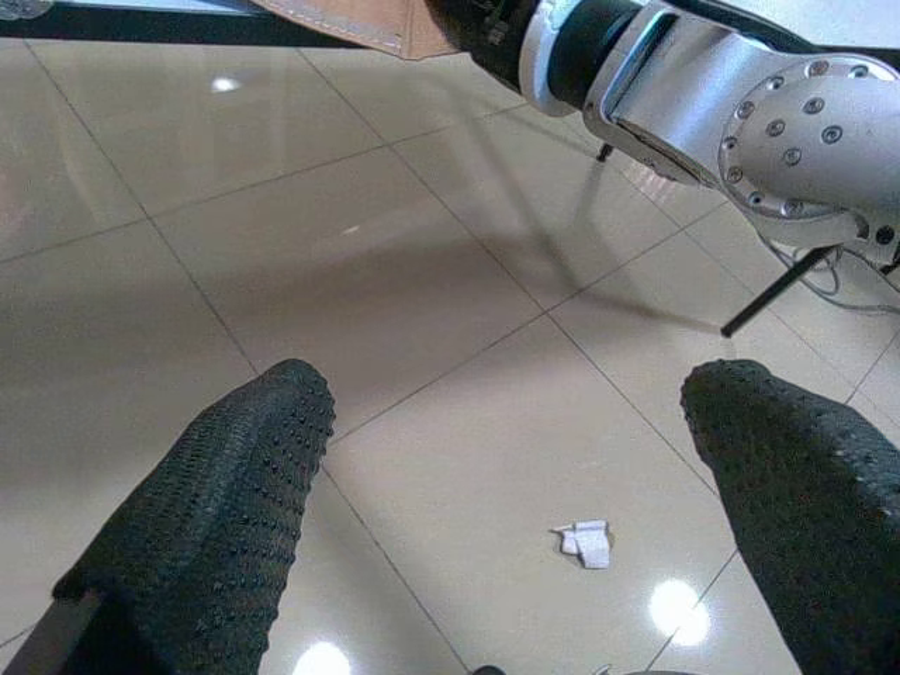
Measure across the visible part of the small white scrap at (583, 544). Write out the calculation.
Physical span ≈ 6.8 cm
Edges: (561, 544), (608, 544)
Span in the image = 608 - 561 = 47 px
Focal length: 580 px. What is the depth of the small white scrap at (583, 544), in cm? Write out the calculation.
Distance = focal length × physical span / span in the image = 580 × 6.8 / 47 = 83.9 cm
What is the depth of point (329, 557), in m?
0.745
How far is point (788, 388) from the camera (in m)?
0.081
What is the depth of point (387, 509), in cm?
79.4
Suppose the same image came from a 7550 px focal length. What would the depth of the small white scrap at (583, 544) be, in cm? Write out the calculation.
Distance = focal length × physical span / span in the image = 7550 × 6.8 / 47 = 1092.3 cm
